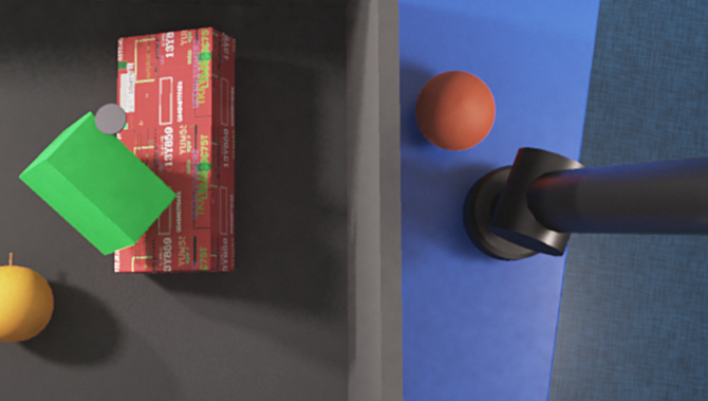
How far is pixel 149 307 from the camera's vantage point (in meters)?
0.843

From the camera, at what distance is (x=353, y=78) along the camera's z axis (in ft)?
2.696

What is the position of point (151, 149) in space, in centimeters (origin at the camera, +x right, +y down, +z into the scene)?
(-15.8, -4.0, 81.0)

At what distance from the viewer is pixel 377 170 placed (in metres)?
0.663

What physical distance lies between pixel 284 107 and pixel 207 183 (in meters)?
0.119

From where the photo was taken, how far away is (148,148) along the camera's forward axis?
2.662ft

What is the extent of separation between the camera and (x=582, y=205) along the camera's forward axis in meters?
0.679

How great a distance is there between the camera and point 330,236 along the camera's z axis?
0.865 meters

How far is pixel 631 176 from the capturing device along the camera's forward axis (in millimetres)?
632

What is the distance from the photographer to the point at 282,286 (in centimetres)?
85.6

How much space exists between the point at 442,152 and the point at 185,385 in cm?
29.0

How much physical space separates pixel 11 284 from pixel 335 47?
0.326 m

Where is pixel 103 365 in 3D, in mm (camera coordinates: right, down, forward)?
(-202, 133, 835)

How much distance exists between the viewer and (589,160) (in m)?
1.786

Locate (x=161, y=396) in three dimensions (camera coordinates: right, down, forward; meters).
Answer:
(-0.156, 0.158, 0.837)
